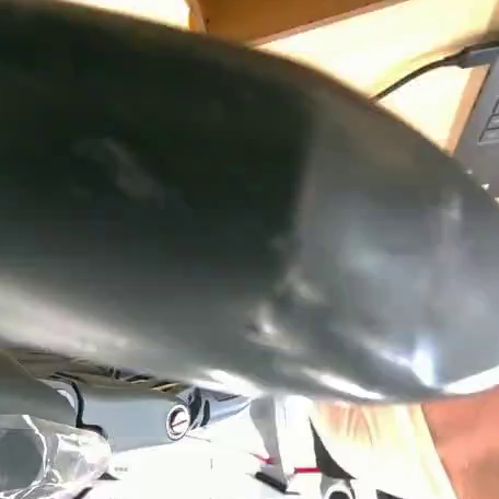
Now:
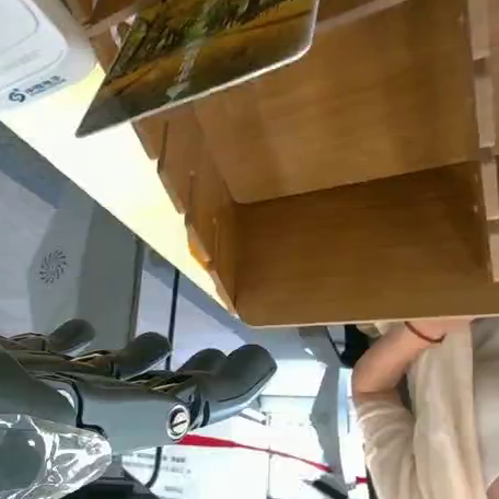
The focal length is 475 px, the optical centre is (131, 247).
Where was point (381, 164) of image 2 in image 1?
out of view
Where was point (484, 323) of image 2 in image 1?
hidden
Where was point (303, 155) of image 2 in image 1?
out of view
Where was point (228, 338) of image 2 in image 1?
hidden
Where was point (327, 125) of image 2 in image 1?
out of view
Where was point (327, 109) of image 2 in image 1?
out of view
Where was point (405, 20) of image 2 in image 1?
out of view
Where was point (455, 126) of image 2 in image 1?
out of view
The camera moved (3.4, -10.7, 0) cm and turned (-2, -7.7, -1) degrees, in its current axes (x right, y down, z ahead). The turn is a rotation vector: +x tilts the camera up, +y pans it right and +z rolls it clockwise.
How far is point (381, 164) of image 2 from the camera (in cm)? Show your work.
Match in image 1: out of view, so can't triangulate
Estimated depth ~ 19.8 cm
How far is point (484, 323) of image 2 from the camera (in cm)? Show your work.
Match in image 1: hidden, so can't triangulate
Estimated depth ~ 72.0 cm
